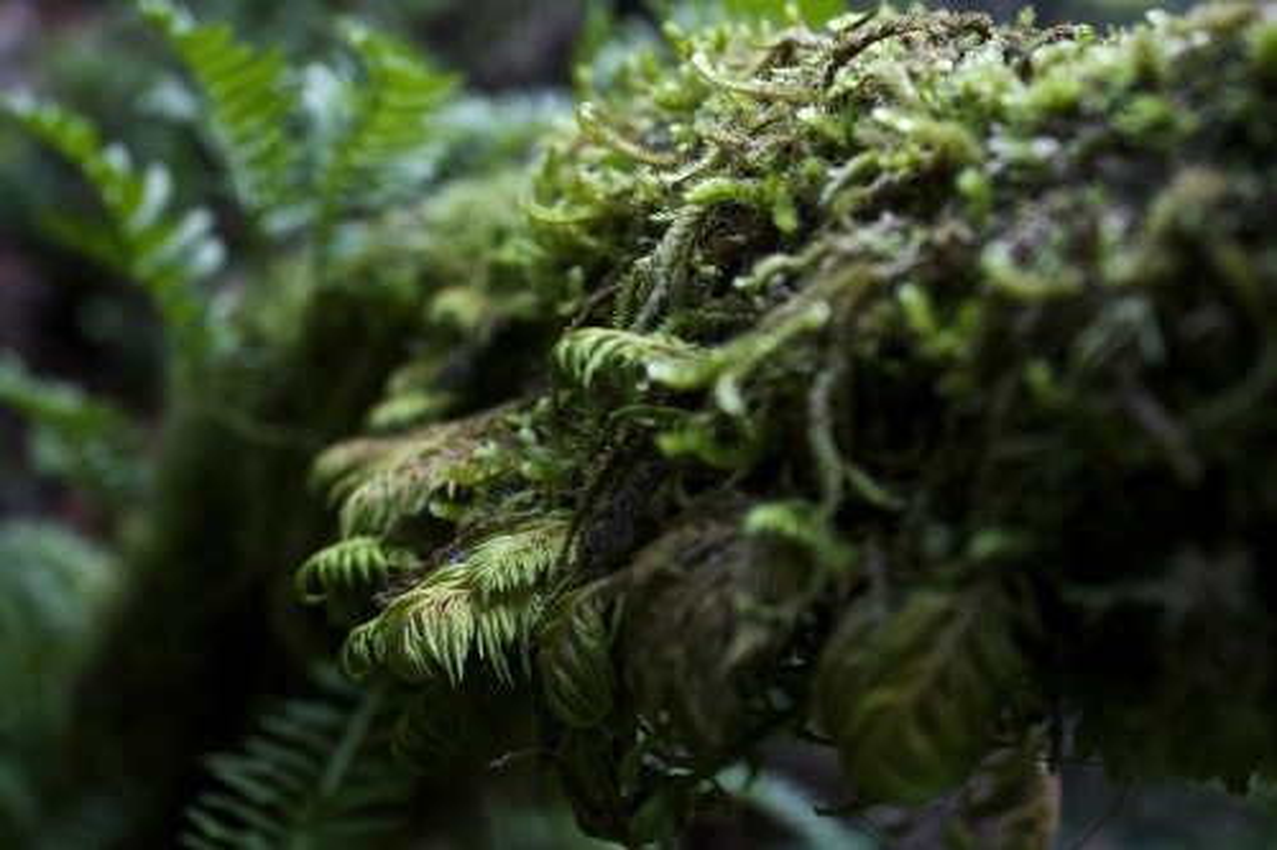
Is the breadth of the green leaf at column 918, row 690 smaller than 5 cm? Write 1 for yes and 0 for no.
1
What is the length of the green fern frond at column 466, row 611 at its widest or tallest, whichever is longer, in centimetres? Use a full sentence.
The span of the green fern frond at column 466, row 611 along its longest direction is 4.7 cm.
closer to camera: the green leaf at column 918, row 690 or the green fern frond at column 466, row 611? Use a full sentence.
The green leaf at column 918, row 690 and the green fern frond at column 466, row 611 differ in depth, and the closer of them is the green leaf.
